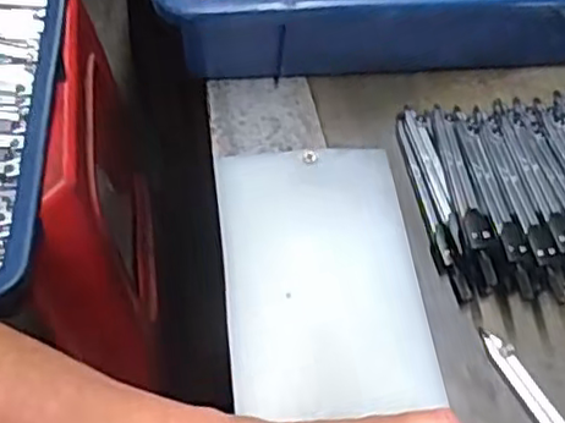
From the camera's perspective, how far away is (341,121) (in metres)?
0.440

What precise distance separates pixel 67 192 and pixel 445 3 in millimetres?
362

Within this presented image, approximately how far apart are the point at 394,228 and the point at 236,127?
4.10 inches

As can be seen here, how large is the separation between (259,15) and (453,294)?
0.171 meters

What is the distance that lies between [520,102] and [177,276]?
533 millimetres

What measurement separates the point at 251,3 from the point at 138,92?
56.7cm

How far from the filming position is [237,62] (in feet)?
1.389

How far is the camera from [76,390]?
0.315 metres

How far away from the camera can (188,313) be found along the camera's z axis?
2.935 feet

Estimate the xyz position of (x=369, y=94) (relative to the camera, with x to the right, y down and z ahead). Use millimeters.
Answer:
(52, -70, 448)

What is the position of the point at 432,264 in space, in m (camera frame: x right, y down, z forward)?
(0.077, 0.027, 0.394)

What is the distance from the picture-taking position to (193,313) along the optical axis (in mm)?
894

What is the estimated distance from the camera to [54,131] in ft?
1.985

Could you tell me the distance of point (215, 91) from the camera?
43.9 cm

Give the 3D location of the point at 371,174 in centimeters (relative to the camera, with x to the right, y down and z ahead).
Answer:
(4.7, -2.0, 40.5)

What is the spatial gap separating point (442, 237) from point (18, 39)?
39.6 cm

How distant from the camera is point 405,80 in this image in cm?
44.7

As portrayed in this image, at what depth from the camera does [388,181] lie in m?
0.408
